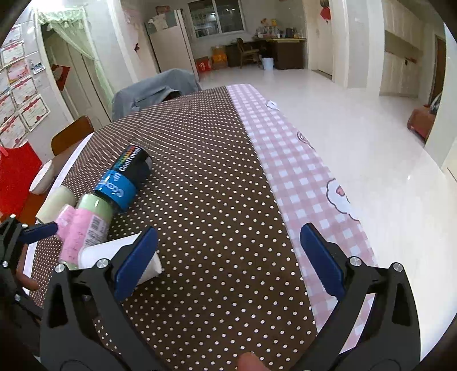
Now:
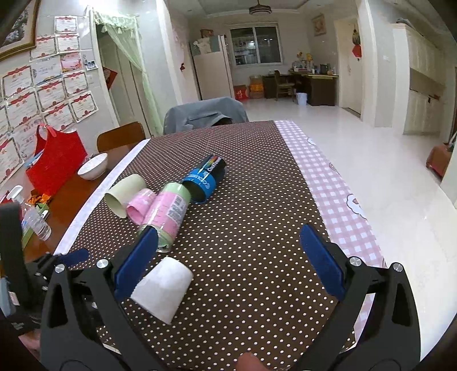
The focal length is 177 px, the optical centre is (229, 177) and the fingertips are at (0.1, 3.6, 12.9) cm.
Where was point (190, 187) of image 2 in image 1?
[104, 198]
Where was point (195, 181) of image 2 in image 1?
[103, 190]
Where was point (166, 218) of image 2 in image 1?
[81, 249]
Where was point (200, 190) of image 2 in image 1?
[112, 200]
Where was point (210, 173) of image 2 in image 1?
[123, 174]
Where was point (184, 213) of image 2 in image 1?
[106, 233]
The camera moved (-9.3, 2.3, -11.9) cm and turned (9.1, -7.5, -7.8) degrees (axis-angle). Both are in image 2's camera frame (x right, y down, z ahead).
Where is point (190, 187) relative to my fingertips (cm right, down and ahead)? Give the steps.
Match in image 1: (104, 198)
Lens distortion: too large to triangulate
Depth by eye ≈ 36.0 cm
Right of the camera ≈ -8.0 cm
Down from the camera ≈ 2.3 cm
Offset = (right, down, depth) - fingertips = (-8.0, 2.3, 36.0) - (0.1, 3.6, 12.9) = (-8.1, -1.3, 23.1) cm
Would the fingertips close on that exact spot? no
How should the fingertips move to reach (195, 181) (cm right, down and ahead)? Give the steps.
Match in image 1: (103, 190)
Lens distortion: too large to triangulate
Depth by eye ≈ 35.3 cm
Right of the camera = (x - centre x) * depth / focal length = (195 - 229) * 35.3 / 177 = -6.8 cm
Down from the camera = (y - centre y) * depth / focal length = (181 - 177) * 35.3 / 177 = 0.8 cm
Offset = (right, down, depth) - fingertips = (-6.8, 0.8, 35.3) - (0.1, 3.6, 12.9) = (-6.9, -2.8, 22.4) cm
Would the fingertips close on that exact spot? no
